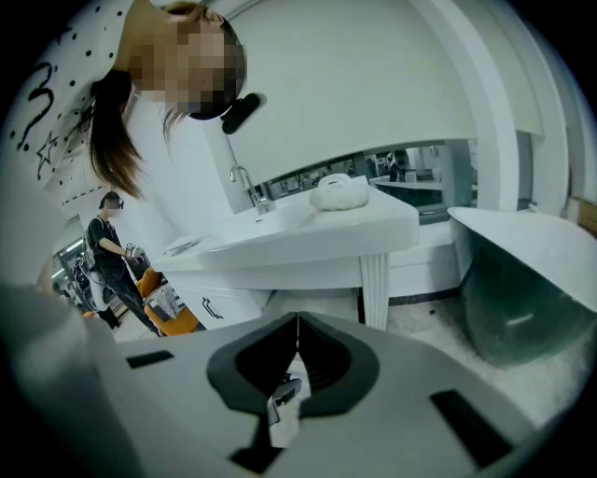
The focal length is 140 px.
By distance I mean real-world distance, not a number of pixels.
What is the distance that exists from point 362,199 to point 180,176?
1259 mm

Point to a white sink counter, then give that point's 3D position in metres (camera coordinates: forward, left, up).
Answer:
[307, 232], at (0.187, -0.010, 0.010)

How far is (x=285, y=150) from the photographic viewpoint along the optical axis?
2.474 ft

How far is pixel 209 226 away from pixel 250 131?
0.740m

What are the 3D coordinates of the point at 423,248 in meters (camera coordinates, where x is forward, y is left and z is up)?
(0.609, -0.658, -0.046)

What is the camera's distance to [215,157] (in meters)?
0.728

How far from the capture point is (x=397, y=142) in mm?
565

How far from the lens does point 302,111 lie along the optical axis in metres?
0.620

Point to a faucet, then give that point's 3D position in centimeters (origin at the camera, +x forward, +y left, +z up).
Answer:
(261,203), at (67.6, 19.2, 18.6)

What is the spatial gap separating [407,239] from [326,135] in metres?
0.765

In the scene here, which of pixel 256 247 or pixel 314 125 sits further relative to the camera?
pixel 314 125

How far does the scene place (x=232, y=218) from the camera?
83.0 cm

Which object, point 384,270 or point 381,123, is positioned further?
point 381,123

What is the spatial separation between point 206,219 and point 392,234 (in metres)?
1.151

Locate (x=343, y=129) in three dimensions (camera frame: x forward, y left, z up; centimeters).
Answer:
(61.7, -23.3, 59.2)

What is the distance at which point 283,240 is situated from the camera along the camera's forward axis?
0.203 meters

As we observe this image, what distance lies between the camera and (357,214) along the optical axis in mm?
273

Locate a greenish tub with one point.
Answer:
[522, 289]

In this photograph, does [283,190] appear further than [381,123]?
Yes

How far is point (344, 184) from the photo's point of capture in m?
0.339
